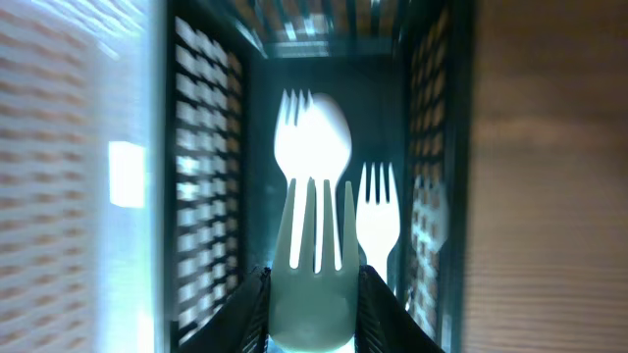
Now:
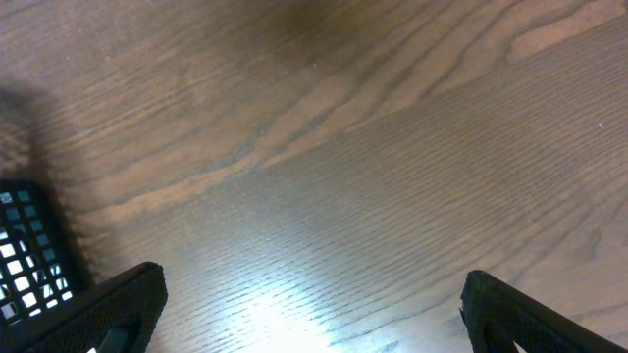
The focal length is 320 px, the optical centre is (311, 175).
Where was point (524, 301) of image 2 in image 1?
on the gripper
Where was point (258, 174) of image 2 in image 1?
out of view
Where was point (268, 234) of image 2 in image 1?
out of view
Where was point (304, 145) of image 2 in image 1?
out of view
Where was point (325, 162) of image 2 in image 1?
out of view
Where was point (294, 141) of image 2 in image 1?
out of view
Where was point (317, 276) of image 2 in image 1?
out of view
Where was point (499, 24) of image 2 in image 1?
out of view
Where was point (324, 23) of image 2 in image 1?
out of view
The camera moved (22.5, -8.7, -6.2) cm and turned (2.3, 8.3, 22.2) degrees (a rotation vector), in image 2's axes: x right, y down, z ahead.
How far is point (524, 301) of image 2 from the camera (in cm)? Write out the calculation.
Same point in image 1: it moves with the camera, so can't triangulate
Depth by eye ≈ 7.2 cm
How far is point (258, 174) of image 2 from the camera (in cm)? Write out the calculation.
Same point in image 1: out of view, so can't triangulate
Depth by eye ≈ 26.5 cm
